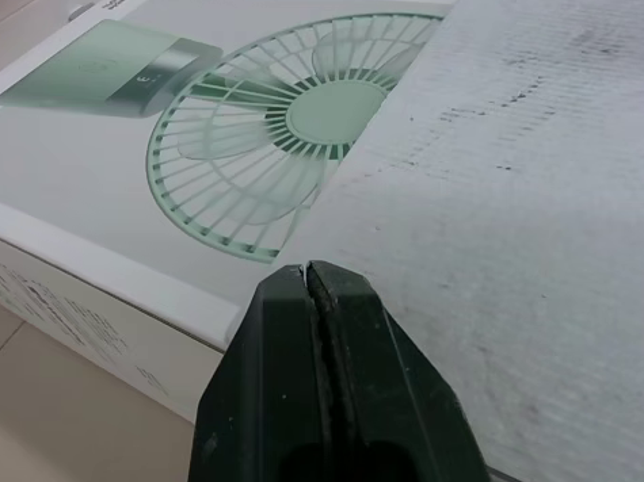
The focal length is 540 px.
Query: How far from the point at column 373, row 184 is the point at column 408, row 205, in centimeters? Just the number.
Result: 1.0
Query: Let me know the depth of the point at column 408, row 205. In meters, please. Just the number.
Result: 0.113
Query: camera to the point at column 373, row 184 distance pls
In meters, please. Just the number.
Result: 0.118
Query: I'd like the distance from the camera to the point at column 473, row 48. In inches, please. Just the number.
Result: 5.8
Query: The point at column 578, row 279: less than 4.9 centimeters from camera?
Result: no
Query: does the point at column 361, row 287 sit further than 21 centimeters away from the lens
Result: no
